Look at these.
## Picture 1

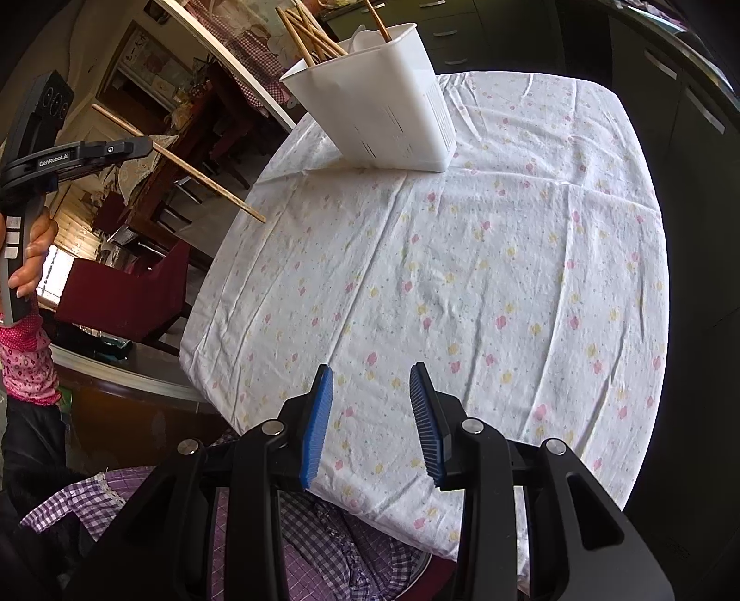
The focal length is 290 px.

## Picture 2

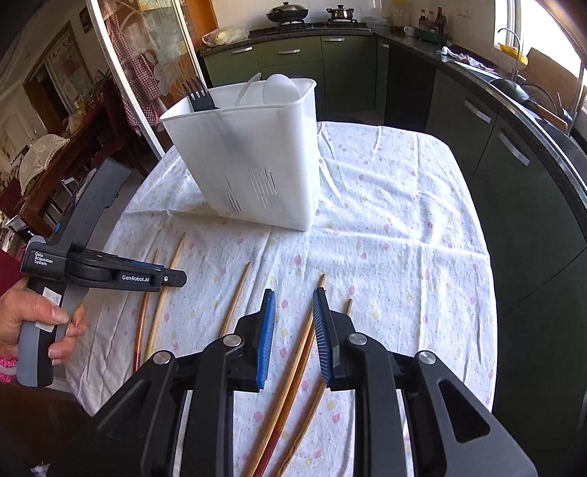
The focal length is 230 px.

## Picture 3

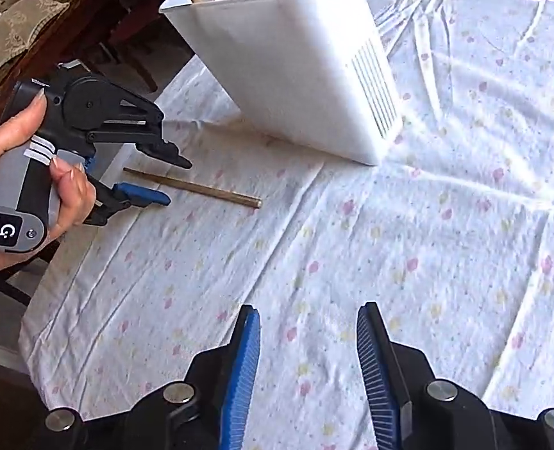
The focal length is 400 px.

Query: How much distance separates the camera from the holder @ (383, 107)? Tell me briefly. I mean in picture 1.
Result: Close to 21.5cm.
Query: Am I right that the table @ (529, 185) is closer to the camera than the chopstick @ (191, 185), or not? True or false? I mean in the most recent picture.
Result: True.
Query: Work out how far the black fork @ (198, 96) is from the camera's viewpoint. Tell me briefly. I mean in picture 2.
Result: 19.8cm.
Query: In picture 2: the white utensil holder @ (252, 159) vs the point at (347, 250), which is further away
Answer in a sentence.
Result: That's the point at (347, 250).
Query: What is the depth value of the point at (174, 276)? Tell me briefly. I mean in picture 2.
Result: Maybe 22.1cm.
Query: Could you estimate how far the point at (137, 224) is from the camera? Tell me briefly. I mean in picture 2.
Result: Roughly 32.6cm from the viewpoint.
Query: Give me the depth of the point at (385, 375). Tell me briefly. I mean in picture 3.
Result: Roughly 8.3cm.
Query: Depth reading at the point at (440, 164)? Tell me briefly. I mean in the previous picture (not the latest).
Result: Depth: 31.0cm.
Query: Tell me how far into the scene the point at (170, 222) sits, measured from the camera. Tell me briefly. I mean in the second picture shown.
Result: Around 31.2cm.
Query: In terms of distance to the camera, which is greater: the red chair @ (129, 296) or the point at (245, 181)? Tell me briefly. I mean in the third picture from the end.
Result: The point at (245, 181), I'd say.
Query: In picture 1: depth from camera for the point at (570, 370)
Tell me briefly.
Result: Looks like 16.4cm.
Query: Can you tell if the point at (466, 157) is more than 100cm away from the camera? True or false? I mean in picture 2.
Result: False.
